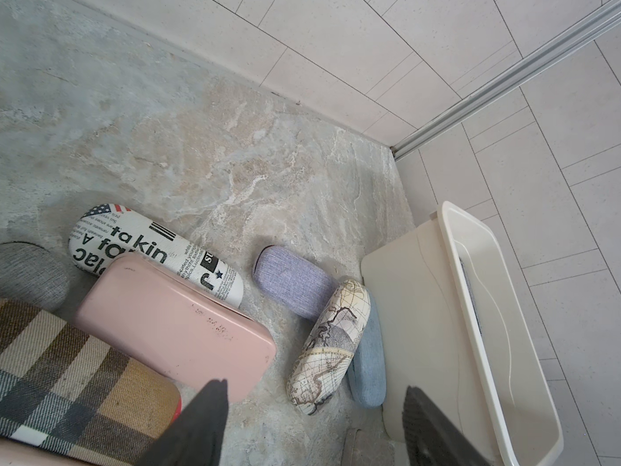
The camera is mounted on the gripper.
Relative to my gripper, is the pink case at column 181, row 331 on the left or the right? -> left
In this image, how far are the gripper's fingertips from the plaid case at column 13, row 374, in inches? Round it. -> 8 inches
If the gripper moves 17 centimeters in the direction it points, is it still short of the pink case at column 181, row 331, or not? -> nope
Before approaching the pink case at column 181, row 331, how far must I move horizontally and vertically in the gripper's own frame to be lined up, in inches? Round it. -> left by 5 inches and down by 4 inches
